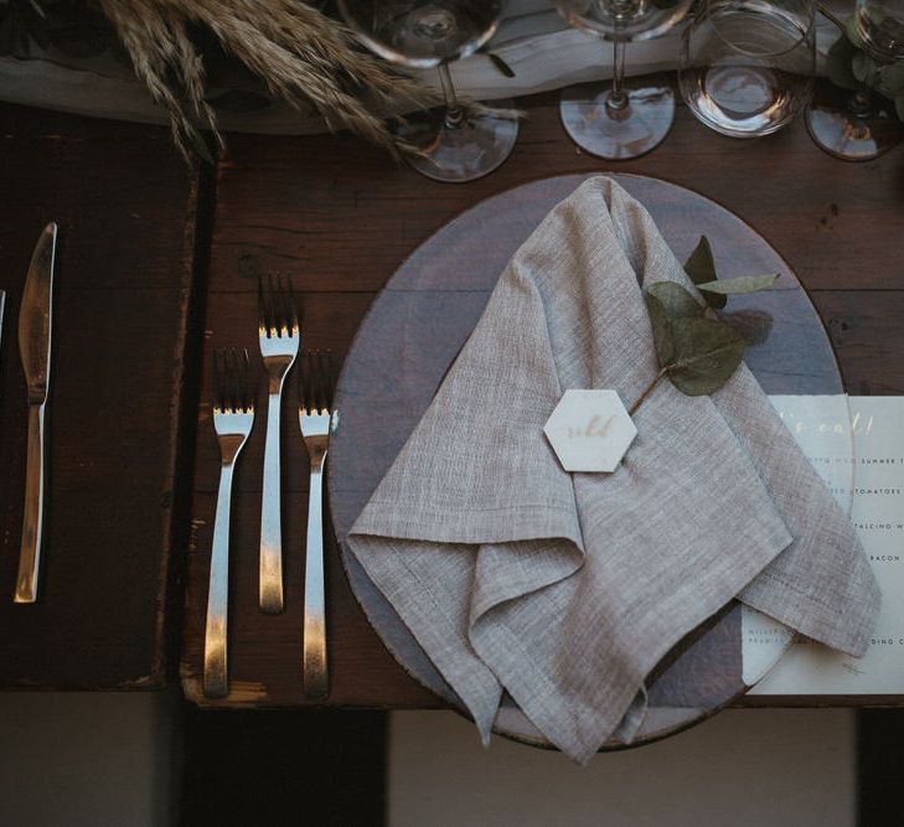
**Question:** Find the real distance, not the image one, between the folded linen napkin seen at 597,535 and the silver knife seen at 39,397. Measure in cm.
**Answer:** 35.5

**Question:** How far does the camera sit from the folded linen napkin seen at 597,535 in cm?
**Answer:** 69.3

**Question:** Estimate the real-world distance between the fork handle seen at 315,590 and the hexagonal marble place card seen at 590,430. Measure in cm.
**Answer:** 18.4

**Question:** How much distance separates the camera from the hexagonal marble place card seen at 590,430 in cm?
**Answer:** 71.1

